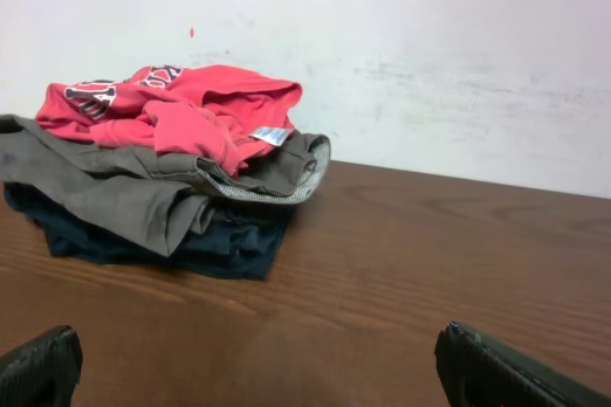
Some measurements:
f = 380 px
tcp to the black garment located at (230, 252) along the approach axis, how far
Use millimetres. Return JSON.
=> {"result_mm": 207}
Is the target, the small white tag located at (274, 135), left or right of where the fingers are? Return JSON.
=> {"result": "right"}
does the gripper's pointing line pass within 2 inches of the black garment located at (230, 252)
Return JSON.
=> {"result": false}
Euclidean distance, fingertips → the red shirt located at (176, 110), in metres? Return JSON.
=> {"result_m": 0.225}
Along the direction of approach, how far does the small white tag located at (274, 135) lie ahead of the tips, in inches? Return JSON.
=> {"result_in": 11.9}
